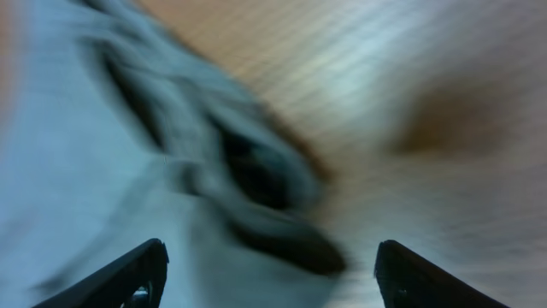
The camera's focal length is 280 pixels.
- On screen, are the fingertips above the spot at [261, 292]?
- Yes.
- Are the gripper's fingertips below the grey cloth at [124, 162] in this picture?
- Yes.
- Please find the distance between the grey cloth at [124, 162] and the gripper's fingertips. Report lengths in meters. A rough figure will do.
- About 0.15 m.
